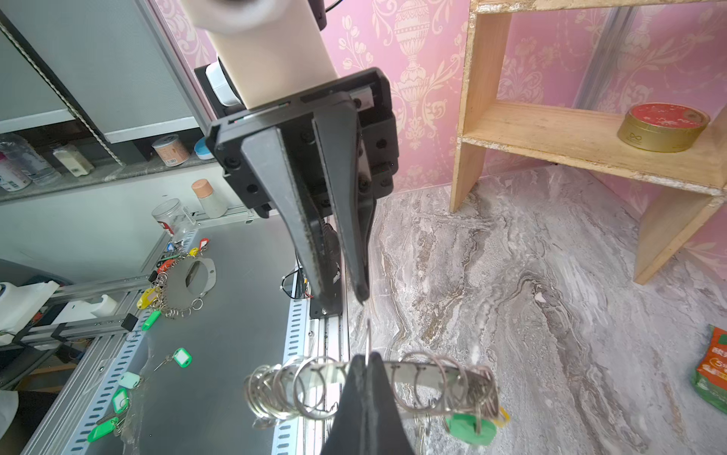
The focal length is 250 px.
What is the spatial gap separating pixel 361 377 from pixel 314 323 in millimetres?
497

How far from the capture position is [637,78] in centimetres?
59.3

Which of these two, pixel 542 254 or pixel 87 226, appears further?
pixel 87 226

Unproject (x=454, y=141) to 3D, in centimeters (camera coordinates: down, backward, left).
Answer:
(-22.7, -77.0, -26.8)

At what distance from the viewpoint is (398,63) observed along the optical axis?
24.71 inches

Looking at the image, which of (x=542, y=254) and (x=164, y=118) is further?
(x=164, y=118)

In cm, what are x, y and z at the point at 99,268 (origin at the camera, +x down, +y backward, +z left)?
(17.7, -104.0, 108.7)

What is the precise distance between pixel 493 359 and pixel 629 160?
387 millimetres

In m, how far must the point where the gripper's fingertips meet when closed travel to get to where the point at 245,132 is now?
0.11

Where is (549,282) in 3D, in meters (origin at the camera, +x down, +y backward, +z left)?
(0.117, -0.527, -0.380)

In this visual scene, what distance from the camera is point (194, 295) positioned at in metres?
0.62

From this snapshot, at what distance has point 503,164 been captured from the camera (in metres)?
0.81

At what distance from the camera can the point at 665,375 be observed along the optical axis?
1.302 ft

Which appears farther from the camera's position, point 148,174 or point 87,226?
point 87,226

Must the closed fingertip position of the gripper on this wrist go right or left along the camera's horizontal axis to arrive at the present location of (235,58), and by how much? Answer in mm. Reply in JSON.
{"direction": "left", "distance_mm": 60}

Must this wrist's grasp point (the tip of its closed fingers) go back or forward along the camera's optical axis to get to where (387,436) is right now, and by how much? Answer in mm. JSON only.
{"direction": "back", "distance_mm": 35}

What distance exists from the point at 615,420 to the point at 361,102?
544 millimetres

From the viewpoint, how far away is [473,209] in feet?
2.31

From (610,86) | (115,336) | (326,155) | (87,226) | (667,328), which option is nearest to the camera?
(326,155)

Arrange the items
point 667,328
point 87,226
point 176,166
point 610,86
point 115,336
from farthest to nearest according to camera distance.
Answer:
point 87,226 > point 176,166 > point 610,86 > point 115,336 > point 667,328

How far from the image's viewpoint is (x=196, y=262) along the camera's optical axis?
0.70 metres

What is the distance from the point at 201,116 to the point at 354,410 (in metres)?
0.76

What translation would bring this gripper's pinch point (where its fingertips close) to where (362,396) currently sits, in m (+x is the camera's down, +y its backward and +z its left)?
(-0.004, 0.022, 0.000)

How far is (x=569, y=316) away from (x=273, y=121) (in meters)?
0.59

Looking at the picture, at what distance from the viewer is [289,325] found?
0.54m

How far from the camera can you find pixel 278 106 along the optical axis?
0.437ft

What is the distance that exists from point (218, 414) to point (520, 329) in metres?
0.56
